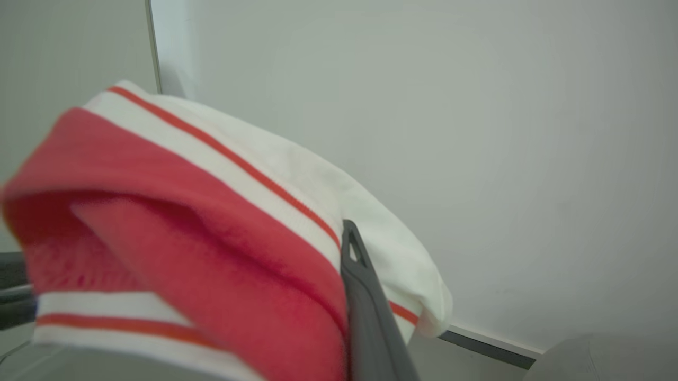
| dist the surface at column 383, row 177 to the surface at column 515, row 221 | 26.4 centimetres |
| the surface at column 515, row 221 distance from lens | 47.9 centimetres |
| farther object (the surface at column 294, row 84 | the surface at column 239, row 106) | the surface at column 239, row 106 |
